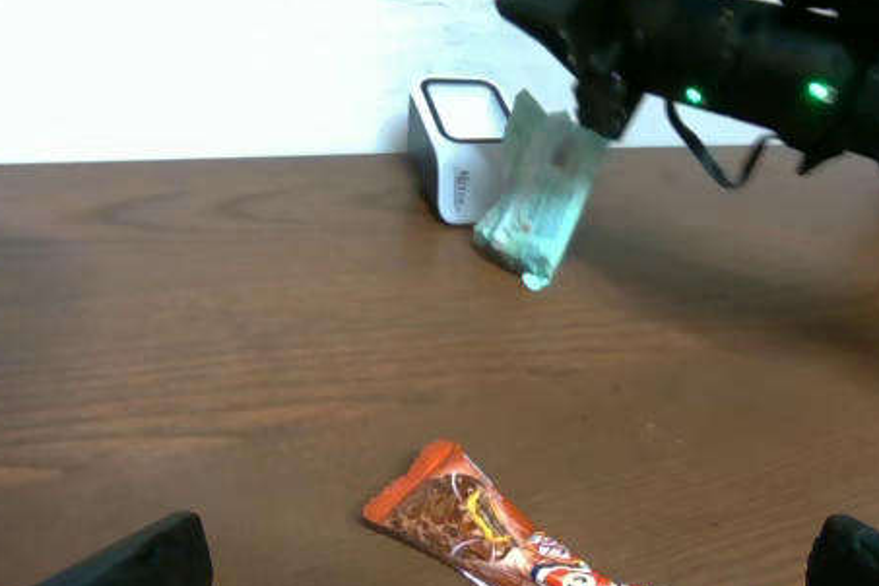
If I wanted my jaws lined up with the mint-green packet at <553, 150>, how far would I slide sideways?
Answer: Right 34 millimeters.
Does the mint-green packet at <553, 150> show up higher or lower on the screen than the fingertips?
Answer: Higher.
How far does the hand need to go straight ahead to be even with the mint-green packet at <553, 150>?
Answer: Approx. 387 millimeters.
